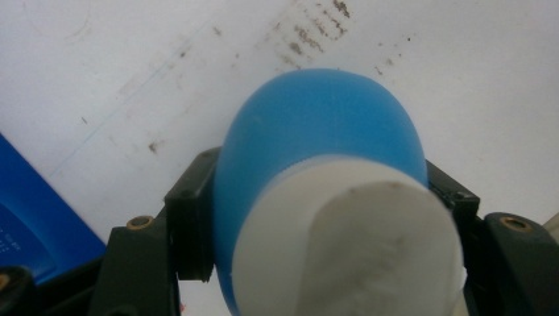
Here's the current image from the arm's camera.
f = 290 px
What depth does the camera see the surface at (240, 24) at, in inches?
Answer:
8.4 in
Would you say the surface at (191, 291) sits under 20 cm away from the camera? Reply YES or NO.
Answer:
NO
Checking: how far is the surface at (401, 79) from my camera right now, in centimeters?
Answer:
21.9 cm
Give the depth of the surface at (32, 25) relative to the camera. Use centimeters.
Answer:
21.5 cm
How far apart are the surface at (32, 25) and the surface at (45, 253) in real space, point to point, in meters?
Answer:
0.169 m
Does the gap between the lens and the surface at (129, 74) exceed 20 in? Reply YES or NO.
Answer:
NO
